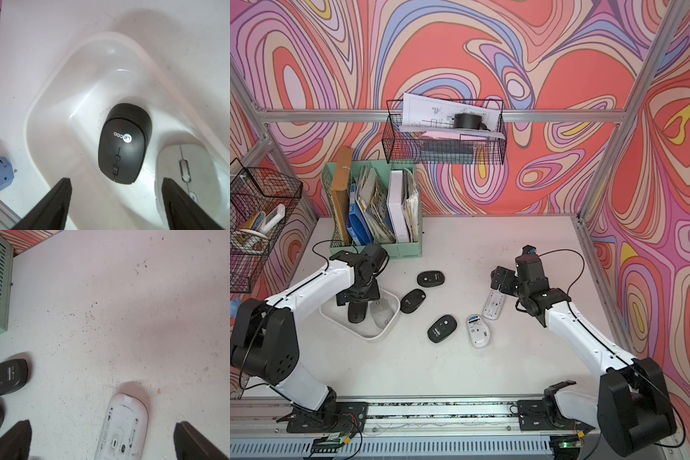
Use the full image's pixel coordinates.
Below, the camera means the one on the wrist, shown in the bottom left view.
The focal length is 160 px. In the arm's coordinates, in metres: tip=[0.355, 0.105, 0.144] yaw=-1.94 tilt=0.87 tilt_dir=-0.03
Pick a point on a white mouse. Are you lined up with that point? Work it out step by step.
White mouse: at (120, 434)
Spot straight below the gripper: (138, 416)
Error right in the image ≈ -0.023 m
Error up in the image ≈ -0.020 m
Image right, in the arm's axes = (cos(yaw), sin(yaw)) = (cos(-1.94), sin(-1.94)) = (-0.361, -0.933)
Image up, in the arm's axes = (-sin(yaw), cos(yaw)) = (0.933, -0.361)
Move = error right × image right + error up × image up = -0.023 × (-0.361, -0.933) + (-0.020) × (0.933, -0.361) = (-0.010, 0.029) m
Target = tip + move = (0.355, 0.105) + (-0.010, 0.029) = (0.345, 0.134) m
Length of the move = √((-0.010)² + 0.029²) = 0.031 m
Lined up (within 0.02 m)? 0.031 ≥ 0.02, so no
